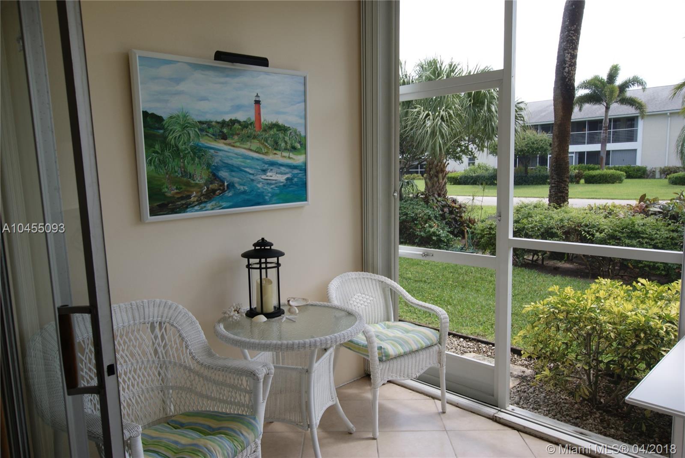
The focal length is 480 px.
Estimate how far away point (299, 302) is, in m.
2.774
